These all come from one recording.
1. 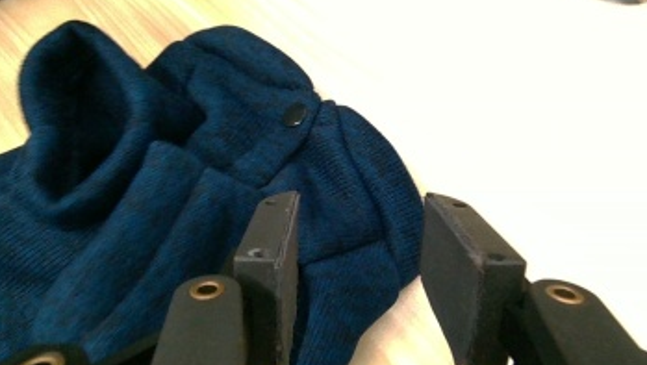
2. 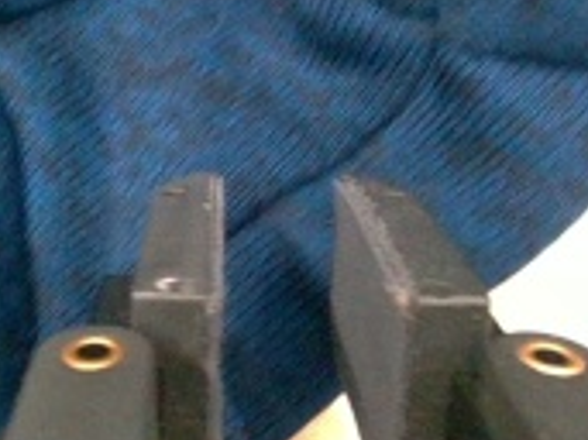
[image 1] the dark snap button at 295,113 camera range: 185 millimetres.
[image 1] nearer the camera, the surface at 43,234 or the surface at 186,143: The surface at 43,234.
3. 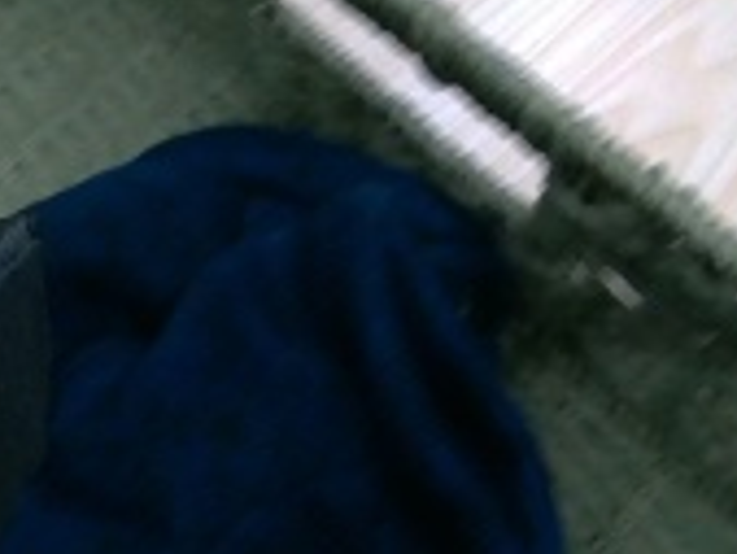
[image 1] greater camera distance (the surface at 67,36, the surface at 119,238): The surface at 67,36.
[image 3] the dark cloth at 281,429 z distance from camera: 178 millimetres.
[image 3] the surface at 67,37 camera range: 306 millimetres.
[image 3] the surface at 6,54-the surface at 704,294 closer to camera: The surface at 704,294.
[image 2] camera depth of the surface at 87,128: 131 millimetres.
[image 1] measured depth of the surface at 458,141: 198 millimetres.
